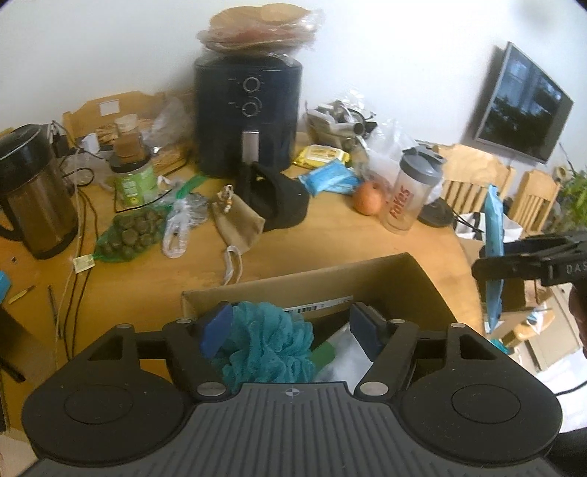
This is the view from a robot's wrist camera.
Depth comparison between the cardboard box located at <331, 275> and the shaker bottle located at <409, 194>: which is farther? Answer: The shaker bottle is more distant.
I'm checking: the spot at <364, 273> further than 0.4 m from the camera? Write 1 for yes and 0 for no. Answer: 0
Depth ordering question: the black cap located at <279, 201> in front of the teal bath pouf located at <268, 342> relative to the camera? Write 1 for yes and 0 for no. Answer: 0
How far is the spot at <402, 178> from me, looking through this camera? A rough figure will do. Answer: Maybe 0.49 m.
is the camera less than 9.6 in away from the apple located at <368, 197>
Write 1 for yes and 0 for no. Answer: 0
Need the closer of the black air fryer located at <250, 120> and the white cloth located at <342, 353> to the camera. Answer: The white cloth, by the look of it.
